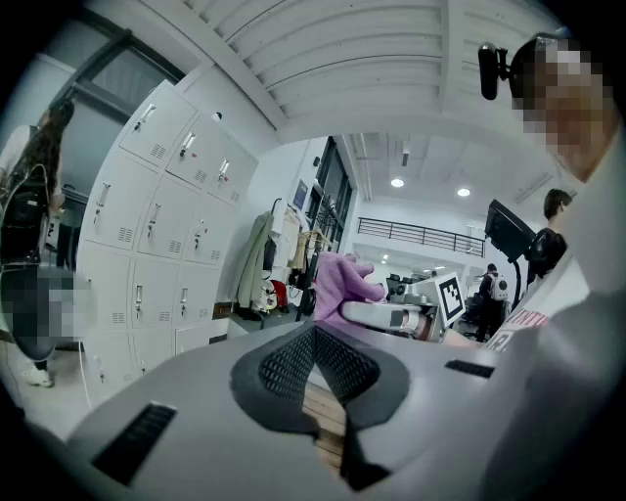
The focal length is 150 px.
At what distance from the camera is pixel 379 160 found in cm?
462.5

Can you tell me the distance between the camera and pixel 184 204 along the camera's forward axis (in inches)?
27.05

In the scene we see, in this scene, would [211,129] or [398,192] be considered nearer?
[211,129]

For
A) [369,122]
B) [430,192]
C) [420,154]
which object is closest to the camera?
[369,122]

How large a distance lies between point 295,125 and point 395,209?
620.3 centimetres

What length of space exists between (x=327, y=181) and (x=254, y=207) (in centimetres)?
289.9

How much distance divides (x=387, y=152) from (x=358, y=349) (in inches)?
229.32

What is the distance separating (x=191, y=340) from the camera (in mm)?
830

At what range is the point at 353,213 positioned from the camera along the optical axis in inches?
242.76

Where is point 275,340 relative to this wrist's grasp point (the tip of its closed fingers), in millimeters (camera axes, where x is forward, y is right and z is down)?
(-33, -30, -1)

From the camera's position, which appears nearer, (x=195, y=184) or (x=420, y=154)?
(x=195, y=184)

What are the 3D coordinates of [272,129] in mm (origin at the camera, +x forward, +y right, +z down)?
(1619, -552, -1620)

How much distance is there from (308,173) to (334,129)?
1.232m

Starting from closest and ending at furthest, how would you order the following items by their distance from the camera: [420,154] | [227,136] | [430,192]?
[227,136]
[420,154]
[430,192]

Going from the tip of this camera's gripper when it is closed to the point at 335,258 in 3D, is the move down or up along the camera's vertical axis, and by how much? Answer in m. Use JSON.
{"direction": "up", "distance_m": 0.044}

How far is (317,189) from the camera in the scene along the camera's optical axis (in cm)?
351.5

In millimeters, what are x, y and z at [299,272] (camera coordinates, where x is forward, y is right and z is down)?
(2627, -248, 402)

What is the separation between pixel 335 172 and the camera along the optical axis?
4503 mm

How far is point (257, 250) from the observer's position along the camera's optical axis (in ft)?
4.975

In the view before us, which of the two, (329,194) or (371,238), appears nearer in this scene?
(329,194)

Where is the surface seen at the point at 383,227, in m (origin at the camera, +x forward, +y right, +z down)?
(6.416, 3.254, -1.054)

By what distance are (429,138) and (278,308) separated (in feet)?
18.584

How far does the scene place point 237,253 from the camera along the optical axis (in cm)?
162.3

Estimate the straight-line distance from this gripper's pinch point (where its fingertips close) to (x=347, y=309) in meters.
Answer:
0.069

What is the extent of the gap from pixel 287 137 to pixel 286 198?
2.920 ft

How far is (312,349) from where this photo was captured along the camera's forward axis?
0.095m

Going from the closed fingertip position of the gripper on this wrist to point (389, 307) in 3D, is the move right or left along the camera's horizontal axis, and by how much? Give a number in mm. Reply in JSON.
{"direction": "right", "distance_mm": 83}
